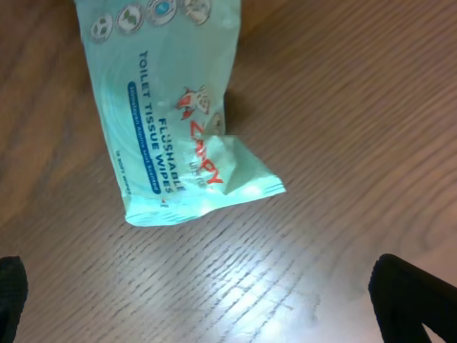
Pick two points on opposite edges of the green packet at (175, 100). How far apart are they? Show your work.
Actual size: about 5.6 cm
Edges: (100, 118), (226, 88)
Size in the image = sqrt((226 - 100)^2 + (118 - 88)^2) = 130 px
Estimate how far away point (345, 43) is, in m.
0.16
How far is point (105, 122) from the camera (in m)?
0.13
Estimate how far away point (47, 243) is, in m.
0.18
